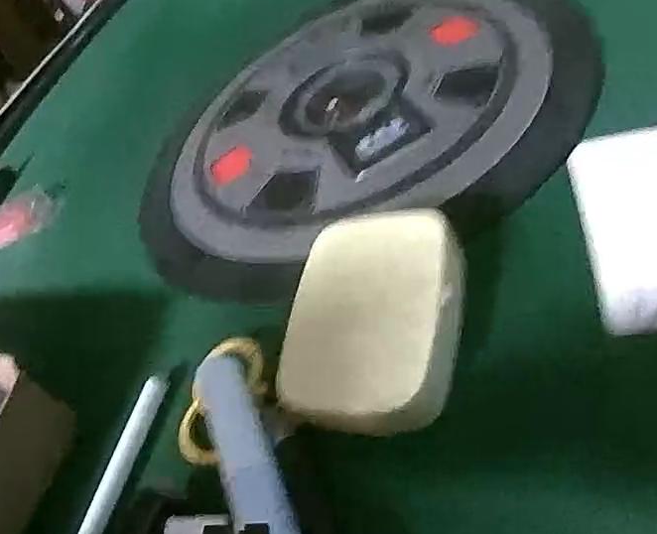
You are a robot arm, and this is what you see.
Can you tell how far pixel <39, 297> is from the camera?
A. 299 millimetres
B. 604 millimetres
A. 299 millimetres
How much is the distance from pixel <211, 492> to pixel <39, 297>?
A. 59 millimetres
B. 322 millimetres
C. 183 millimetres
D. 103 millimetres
C. 183 millimetres
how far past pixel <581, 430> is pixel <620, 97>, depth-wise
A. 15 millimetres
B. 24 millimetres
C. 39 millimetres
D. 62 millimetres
D. 62 millimetres
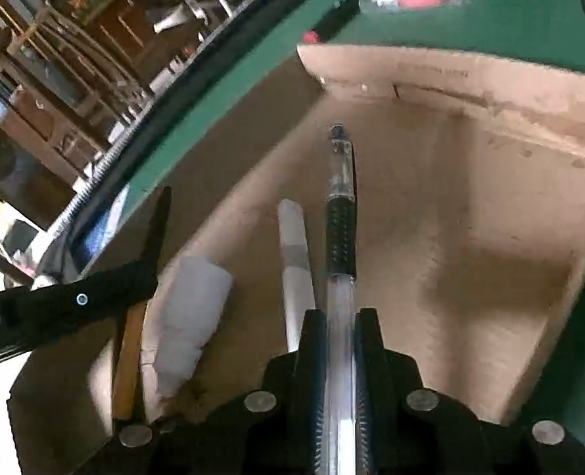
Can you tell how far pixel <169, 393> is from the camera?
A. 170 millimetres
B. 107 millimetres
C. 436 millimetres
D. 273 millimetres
A. 170 millimetres
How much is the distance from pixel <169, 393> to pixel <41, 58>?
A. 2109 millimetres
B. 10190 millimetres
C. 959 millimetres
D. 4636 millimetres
A. 2109 millimetres
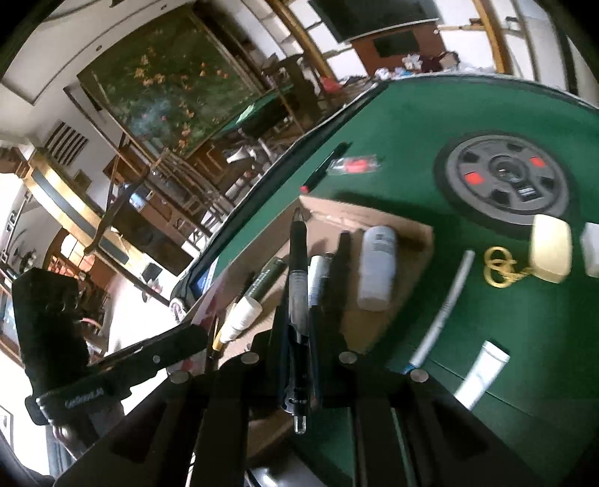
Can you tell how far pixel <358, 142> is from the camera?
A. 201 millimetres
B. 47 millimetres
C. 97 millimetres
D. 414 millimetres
D. 414 millimetres
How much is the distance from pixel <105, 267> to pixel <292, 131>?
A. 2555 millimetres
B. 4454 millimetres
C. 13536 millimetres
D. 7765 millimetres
B. 4454 millimetres
